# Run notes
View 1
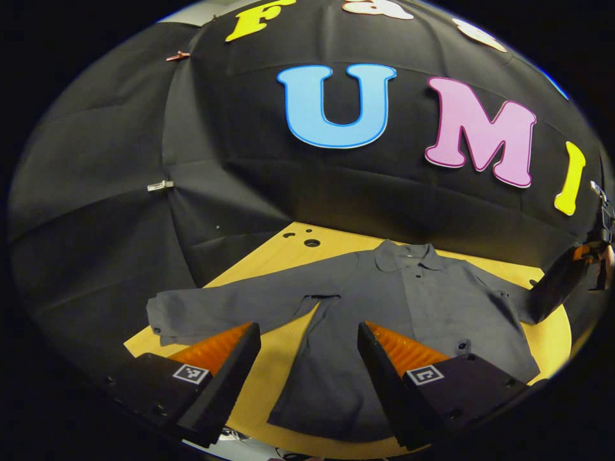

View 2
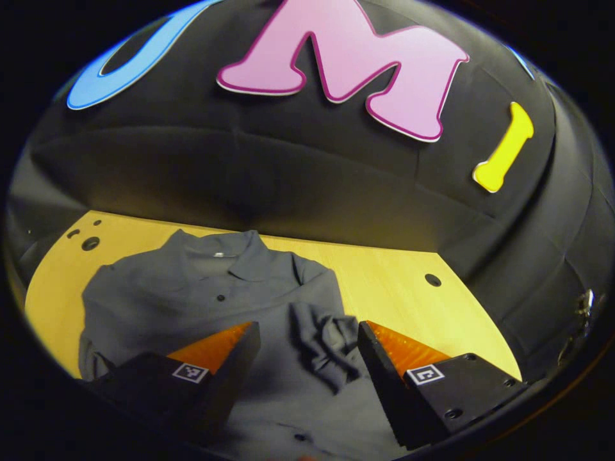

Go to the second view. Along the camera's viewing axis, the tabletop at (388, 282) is 39.0 cm out.
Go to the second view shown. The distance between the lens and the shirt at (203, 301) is 26.1 cm.
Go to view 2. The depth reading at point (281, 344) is 23.3 cm.
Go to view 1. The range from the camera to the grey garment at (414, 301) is 38.4 cm.
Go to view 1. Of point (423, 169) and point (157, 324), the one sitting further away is point (423, 169).
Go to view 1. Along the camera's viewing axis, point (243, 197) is 78.7 cm out.
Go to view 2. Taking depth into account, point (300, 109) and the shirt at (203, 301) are 33.9 cm apart.
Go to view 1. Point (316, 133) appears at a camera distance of 52.3 cm.
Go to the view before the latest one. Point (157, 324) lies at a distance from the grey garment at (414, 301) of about 53.7 cm.
